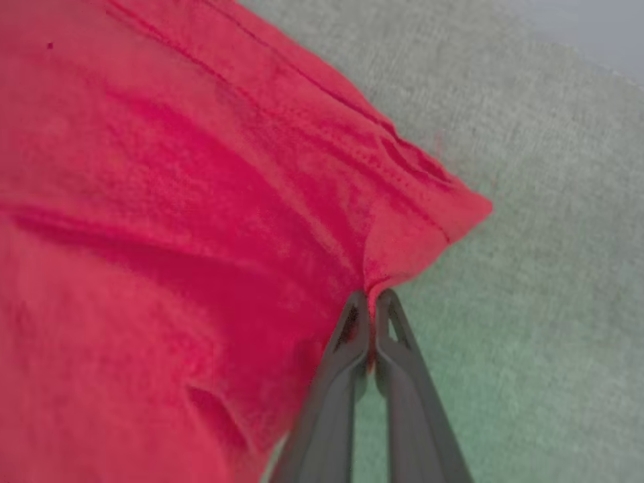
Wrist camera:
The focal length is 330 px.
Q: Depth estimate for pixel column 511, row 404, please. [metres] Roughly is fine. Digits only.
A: 0.14
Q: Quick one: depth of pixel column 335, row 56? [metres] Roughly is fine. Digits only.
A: 0.15
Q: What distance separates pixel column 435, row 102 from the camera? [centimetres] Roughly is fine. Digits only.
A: 15
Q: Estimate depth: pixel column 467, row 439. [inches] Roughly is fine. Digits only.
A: 6
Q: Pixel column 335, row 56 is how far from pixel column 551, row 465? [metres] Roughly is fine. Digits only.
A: 0.22
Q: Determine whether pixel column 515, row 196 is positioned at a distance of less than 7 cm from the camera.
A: No.
